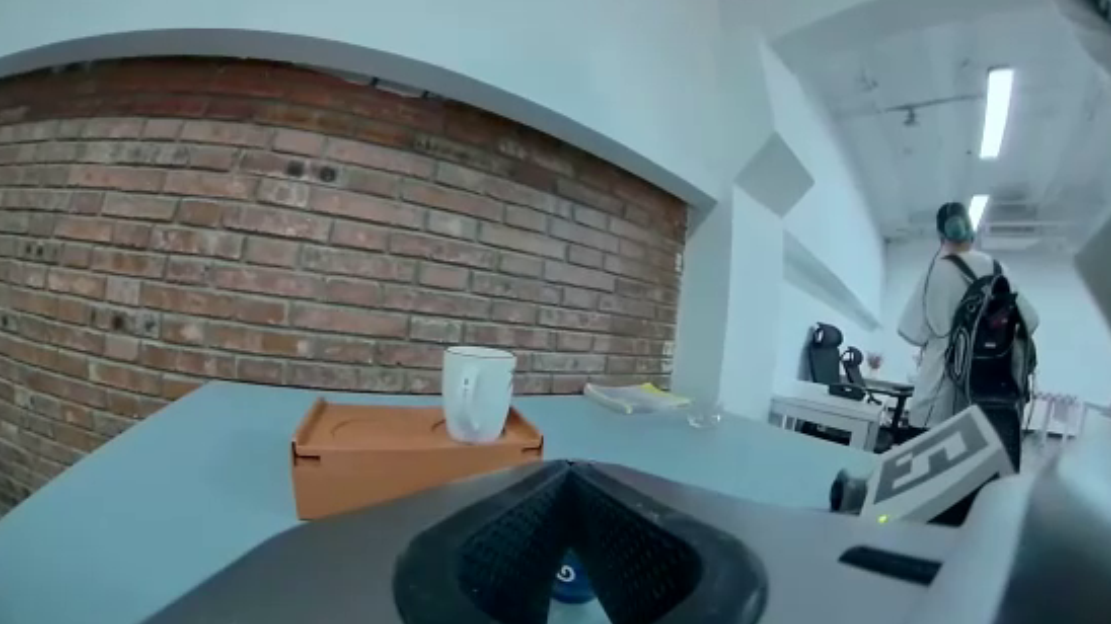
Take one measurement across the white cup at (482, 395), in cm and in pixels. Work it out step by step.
Real size ≈ 6.8 cm
Edge pixels: (442, 395), (511, 395)
Size in the image = 511 - 442 = 69 px
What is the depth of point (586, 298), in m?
0.832
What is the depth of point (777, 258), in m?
1.018
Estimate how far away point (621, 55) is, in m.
0.678
